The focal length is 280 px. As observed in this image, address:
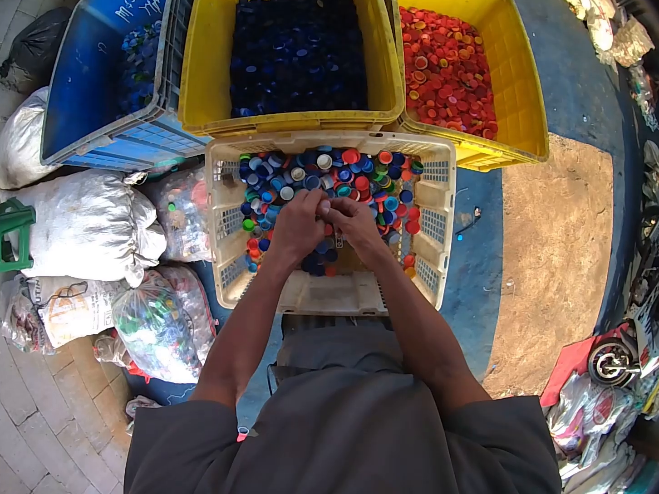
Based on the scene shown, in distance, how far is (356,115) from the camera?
448mm

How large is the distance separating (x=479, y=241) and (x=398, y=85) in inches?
44.92

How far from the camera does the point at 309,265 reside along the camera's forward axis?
689 millimetres

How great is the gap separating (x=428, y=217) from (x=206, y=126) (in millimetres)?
498

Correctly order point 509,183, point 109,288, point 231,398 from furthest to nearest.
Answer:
point 509,183
point 109,288
point 231,398

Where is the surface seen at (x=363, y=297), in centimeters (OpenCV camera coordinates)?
(7.3, 10.7, 58.8)

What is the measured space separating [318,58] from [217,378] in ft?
2.441

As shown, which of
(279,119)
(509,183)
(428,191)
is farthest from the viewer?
(509,183)

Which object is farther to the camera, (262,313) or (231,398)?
(262,313)

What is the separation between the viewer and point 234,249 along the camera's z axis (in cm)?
59.7

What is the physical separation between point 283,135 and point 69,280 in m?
1.139

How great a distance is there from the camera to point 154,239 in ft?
3.112

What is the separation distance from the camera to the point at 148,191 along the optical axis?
0.992 meters

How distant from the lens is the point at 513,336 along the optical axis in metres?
1.394

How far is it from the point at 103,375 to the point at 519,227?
8.896 feet

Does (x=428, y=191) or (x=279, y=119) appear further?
(x=428, y=191)

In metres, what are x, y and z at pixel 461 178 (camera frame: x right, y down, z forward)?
(0.689, -0.354, 1.298)

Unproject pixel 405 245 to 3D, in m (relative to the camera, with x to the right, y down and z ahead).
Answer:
(0.196, -0.005, 0.700)

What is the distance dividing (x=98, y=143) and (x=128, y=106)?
394 mm

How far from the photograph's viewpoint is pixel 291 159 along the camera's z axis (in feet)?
1.921

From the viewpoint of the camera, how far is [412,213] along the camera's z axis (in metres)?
0.658

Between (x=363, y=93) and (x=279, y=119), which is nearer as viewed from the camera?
(x=279, y=119)

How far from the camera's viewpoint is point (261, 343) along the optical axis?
39.0 centimetres
